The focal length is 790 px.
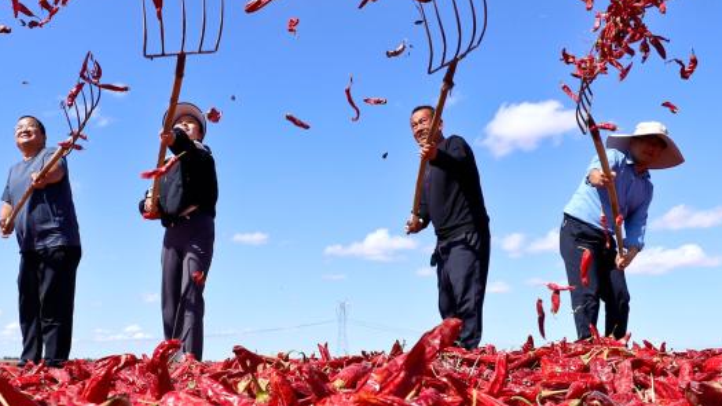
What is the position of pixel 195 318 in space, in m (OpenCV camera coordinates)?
(-1.72, 1.20, 8.08)

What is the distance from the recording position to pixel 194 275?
805 centimetres

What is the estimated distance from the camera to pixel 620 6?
899cm

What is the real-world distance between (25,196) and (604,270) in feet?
20.2

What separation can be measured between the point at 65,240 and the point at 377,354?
3.48 meters

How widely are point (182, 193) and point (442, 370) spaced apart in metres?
5.18

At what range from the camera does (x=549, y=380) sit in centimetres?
385

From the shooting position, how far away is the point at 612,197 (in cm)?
873

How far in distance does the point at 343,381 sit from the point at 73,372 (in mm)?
2342

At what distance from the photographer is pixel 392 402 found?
2058mm

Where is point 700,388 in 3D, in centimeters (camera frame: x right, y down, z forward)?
(86, 48, 220)

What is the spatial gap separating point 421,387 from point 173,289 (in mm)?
5748

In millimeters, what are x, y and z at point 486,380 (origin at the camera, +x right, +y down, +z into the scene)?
(548, 803, 3710)

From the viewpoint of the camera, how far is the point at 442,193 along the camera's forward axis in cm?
848

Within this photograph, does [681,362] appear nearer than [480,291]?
Yes

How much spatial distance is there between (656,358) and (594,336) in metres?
1.55

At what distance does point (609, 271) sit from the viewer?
29.9 feet

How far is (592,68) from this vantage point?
876cm

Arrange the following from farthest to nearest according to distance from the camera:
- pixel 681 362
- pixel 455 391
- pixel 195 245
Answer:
pixel 195 245 → pixel 681 362 → pixel 455 391

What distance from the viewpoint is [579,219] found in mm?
8917

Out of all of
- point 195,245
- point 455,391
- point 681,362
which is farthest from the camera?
point 195,245

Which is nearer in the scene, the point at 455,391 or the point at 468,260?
the point at 455,391

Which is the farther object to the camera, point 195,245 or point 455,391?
point 195,245
